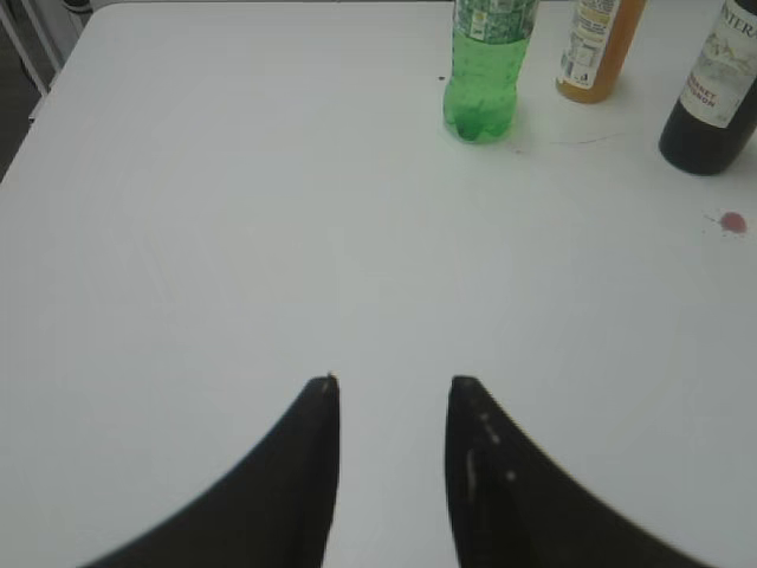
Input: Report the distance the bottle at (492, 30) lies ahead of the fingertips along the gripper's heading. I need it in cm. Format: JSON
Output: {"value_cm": 31.2}
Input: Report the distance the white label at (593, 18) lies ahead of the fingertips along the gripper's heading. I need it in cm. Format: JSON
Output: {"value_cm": 37.8}
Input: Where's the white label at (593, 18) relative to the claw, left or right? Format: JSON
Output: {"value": "right"}
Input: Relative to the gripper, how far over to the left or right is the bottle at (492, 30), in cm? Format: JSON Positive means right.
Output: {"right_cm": 6.8}
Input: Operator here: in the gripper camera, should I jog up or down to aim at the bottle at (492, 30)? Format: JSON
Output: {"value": "up"}
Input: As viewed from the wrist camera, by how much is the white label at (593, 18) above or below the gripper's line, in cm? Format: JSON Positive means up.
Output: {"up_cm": 9.4}
